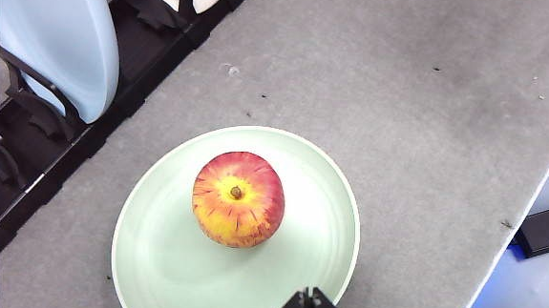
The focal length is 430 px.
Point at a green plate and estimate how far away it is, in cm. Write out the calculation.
Position in the image: (206, 296)
Opposite edges: (118, 297), (344, 178)
Size in pixels = sqrt((344 - 118)^2 + (297 - 178)^2) = 255 px
Physical size ≈ 19.6 cm
Depth = focal length * physical size / size in pixels = 430 * 19.6 / 255 = 33.1 cm
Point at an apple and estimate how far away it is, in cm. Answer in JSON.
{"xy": [237, 199], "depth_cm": 31.0}
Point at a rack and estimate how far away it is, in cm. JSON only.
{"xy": [67, 112], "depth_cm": 38.9}
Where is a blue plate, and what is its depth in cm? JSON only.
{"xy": [58, 43], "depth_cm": 39.1}
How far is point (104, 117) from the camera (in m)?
0.406
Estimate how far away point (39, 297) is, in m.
0.376
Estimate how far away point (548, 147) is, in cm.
36.0
